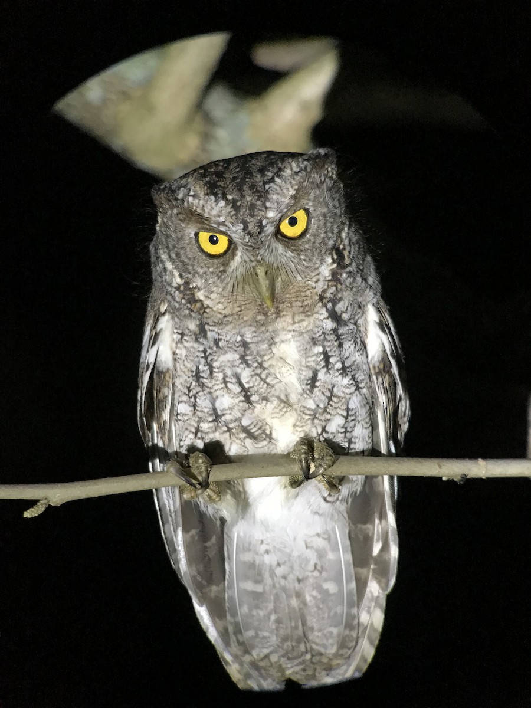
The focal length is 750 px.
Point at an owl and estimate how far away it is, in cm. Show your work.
Position in the image: (275, 390)
Edge pixels: (249, 157), (296, 679)
Apparent span = √((296 - 249)² + (679 - 157)²) = 524 px
Real span ≈ 19.5 cm
Distance = focal length × real span / apparent span = 750 × 19.5 / 524 = 27.9 cm
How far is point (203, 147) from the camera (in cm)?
26.6
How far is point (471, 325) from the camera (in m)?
0.29
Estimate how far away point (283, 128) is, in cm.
27.3
